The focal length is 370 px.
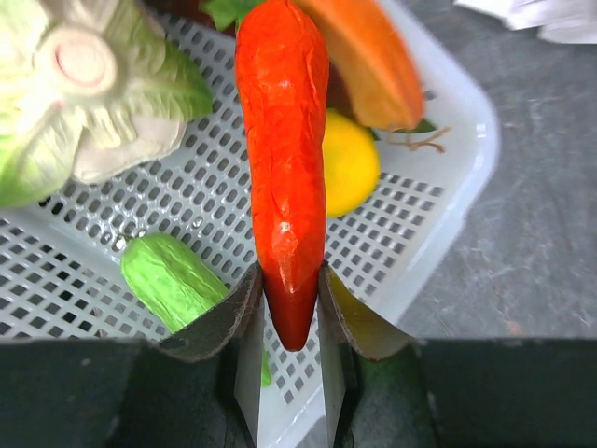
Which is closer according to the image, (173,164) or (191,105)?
(191,105)

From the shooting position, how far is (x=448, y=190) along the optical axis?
0.701 feet

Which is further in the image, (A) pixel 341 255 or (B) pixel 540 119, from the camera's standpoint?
(B) pixel 540 119

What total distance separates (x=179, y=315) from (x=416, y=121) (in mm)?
182

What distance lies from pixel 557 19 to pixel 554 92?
6.0 cm

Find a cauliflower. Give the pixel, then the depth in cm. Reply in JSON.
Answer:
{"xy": [85, 104], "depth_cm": 18.3}

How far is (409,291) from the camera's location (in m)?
0.211

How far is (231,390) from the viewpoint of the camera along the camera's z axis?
6.4 centimetres

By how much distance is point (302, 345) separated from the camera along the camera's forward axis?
13.6 cm

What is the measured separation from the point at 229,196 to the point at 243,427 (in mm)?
217

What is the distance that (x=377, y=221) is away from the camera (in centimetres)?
25.0

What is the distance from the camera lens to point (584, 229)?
35.7 cm

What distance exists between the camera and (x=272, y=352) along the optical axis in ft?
0.833

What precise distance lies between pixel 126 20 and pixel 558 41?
0.348m

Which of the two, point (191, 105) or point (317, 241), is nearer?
point (317, 241)

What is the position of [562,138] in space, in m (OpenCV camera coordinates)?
(0.249, -0.081, 0.337)

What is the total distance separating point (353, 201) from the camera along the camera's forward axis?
249mm

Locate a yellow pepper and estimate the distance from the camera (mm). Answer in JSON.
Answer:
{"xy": [350, 163], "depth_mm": 236}

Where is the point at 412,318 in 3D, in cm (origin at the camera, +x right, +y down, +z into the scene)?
(10.7, 8.7, 33.5)

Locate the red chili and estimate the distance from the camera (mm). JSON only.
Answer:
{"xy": [281, 140], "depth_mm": 141}
